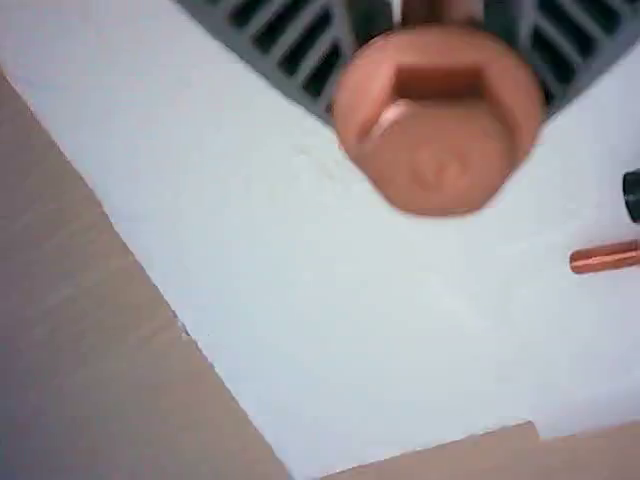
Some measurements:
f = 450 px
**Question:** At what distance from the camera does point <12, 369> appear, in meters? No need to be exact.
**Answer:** 0.27 m.

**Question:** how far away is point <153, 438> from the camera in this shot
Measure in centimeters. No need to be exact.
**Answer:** 27 cm.

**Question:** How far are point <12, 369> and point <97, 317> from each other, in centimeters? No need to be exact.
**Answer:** 5 cm.

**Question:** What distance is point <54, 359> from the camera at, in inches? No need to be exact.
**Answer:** 11 in.

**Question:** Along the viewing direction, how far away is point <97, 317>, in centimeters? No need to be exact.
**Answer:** 29 cm.

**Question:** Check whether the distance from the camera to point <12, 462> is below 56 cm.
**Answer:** Yes.

